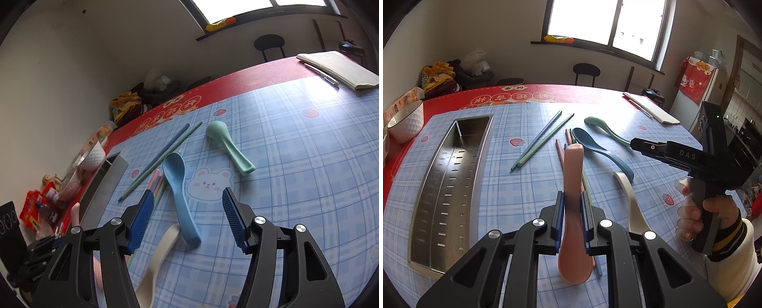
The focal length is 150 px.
Q1. Which sits in front relative to the camera, pixel (98, 57) or the blue spoon at (180, 190)?
A1. The blue spoon at (180, 190)

Q2. What's the z-distance of pixel (180, 163) from the camera? No need to be exact.
A2. 9 inches

Q3. Check if pixel (236, 46) is closer to camera than pixel (308, 204).
A3. Nope

